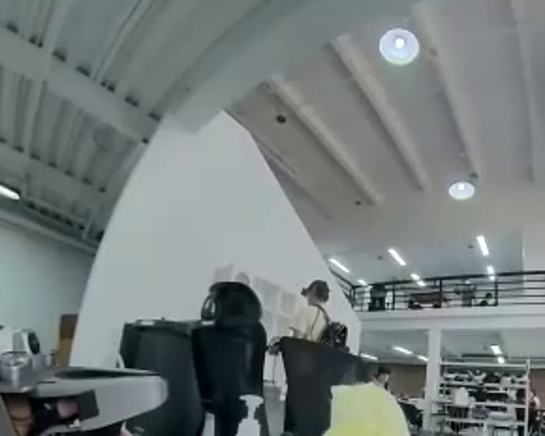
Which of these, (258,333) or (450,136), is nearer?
(258,333)

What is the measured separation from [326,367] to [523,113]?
570.3 centimetres

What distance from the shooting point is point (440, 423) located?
3556mm

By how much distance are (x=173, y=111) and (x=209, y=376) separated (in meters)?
1.76

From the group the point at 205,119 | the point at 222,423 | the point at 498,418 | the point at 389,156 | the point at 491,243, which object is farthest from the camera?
the point at 389,156

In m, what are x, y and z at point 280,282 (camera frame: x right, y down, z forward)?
(0.080, 0.758, 3.459)

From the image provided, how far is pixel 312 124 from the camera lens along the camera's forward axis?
6.02 metres

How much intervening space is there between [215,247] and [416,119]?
467.9 centimetres

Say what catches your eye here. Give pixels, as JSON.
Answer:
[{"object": "yellow cloth", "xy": [363, 435]}]

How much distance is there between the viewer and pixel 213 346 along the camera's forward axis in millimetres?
1100

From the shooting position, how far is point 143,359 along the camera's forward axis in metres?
1.47

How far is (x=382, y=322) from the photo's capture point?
5635 millimetres

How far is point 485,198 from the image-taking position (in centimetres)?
536.7

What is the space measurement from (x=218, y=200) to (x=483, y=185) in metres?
5.72

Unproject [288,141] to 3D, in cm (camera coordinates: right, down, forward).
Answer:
(30.3, -168.1, 677.7)

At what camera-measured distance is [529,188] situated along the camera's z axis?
15.807ft

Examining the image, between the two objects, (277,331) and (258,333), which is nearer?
(258,333)

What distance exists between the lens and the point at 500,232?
4.86 m
